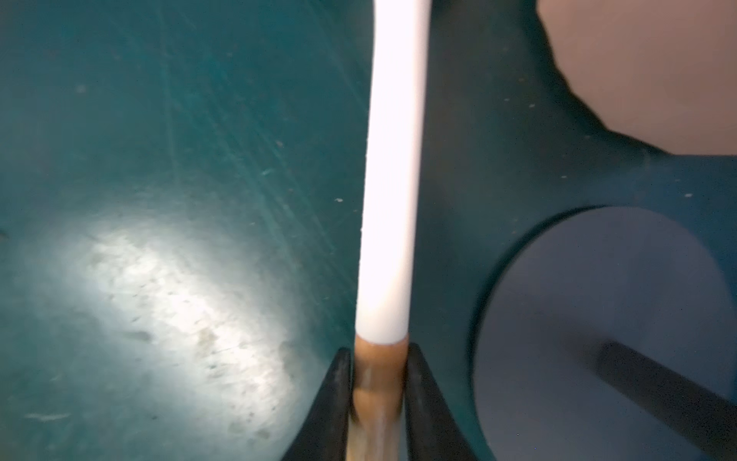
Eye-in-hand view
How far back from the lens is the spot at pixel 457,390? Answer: 0.118 m
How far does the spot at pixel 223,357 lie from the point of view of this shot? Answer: 0.105 m
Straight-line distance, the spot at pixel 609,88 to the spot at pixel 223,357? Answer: 0.194 m
